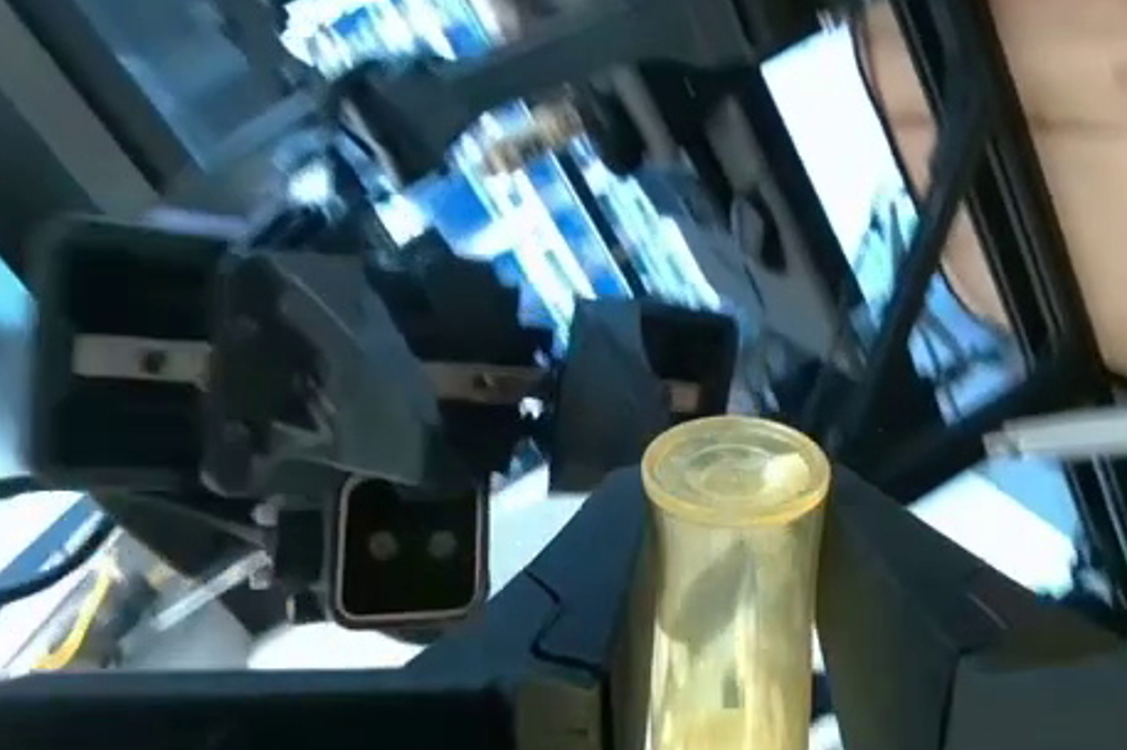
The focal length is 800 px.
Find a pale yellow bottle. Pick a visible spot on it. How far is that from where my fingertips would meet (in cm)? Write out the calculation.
Where the fingertips would meet: at (733, 501), depth ≈ 10.9 cm
Pale yellow bottle: at (736, 474), depth ≈ 9.7 cm
Forward = object depth − fingertip depth = 9.7 − 10.9 = -1.2 cm
Right of the fingertips ≈ -0.1 cm
Down from the fingertips ≈ -0.5 cm
Total distance = √(forward² + right² + down²) = √((-1.2)² + (-0.1)² + (-0.5)²) = 1.3 cm
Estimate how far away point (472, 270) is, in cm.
21.5
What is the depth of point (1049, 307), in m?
0.58
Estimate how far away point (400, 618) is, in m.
0.21
